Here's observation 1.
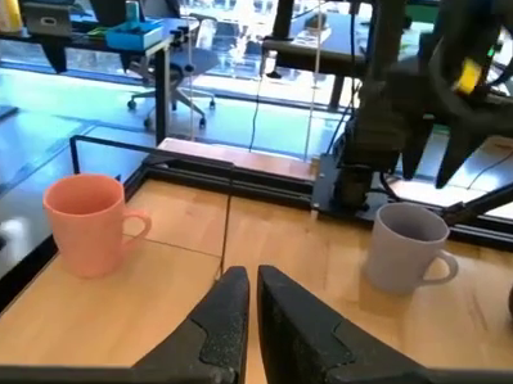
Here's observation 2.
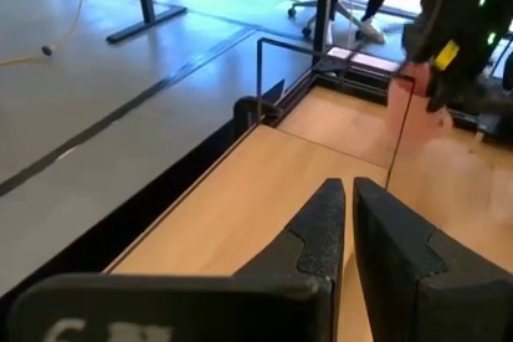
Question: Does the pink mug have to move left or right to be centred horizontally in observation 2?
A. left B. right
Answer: A

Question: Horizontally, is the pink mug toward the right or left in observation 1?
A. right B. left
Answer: B

